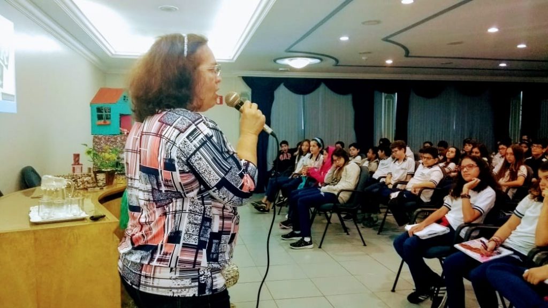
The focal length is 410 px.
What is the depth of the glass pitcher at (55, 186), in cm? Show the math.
Edges: (40, 188), (74, 188)
Real span ≈ 18.6 cm
Apparent span = 74 - 40 = 34 px
Depth = focal length · real span / apparent span = 410 · 18.6 / 34 = 224.3 cm
